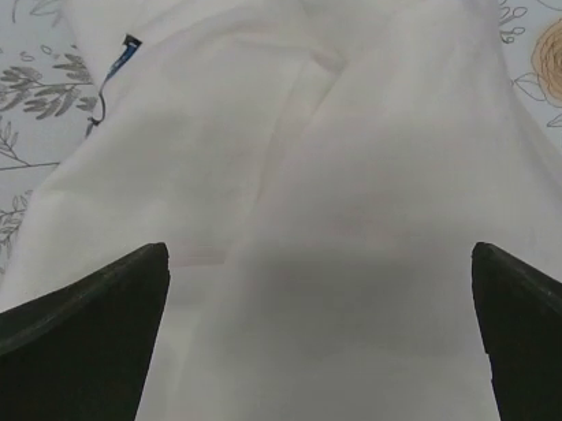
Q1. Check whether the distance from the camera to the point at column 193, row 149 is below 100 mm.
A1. No

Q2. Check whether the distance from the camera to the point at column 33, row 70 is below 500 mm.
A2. Yes

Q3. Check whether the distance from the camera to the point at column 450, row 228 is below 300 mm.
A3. Yes

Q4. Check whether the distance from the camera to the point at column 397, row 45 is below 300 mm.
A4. Yes

